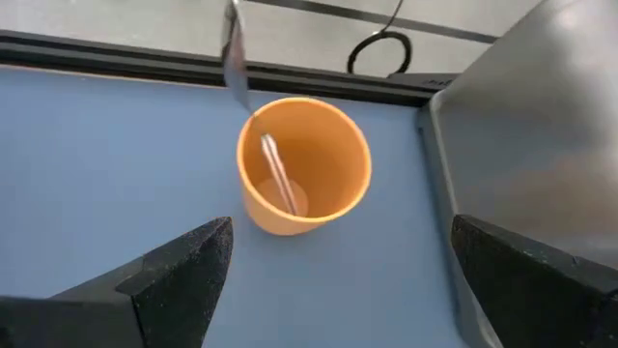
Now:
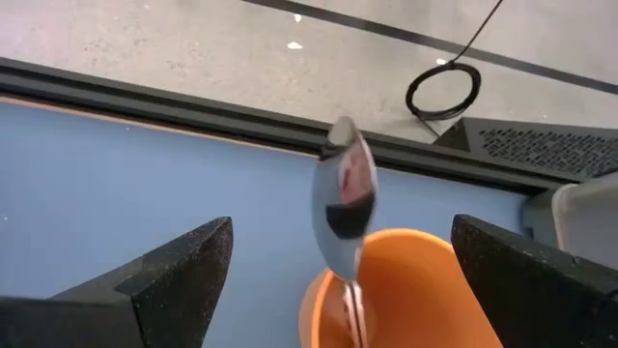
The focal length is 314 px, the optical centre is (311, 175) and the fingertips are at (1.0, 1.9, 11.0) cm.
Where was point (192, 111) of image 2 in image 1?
[144, 60]
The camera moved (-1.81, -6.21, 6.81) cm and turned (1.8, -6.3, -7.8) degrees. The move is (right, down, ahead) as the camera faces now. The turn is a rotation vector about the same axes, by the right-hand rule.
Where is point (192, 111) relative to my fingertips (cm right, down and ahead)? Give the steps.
Match in image 1: (144, 60)
Lens distortion: small
Corrected for the turn = (144, 60) rotated by (-1.8, 6.3, 7.8) degrees = (203, 58)
Parallax in y = 58 - 111 = -53 px
Pixels from centre = 58 - 175 = -117 px
Depth = (focal length * move down - pixels from centre * move ahead) / parallax = (314 * (-6.21) - (-117) * 6.81) / (-53) = (-1949.94 - (-796.77)) / (-53) = -1153.17 / (-53) = 21.8 cm
Right of the camera = (x - centre x) * depth / focal length = (192 - 311) * 21.8 / 314 = -8.3 cm
Down from the camera = (y - centre y) * depth / focal length = (111 - 175) * 21.8 / 314 = -4.4 cm
From the fingertips = (right, down, depth) - fingertips = (-8.3, -4.4, 21.8) - (1.0, 1.9, 11.0) = (-9.3, -6.3, 10.8) cm
Is that point where the fingertips would close? no
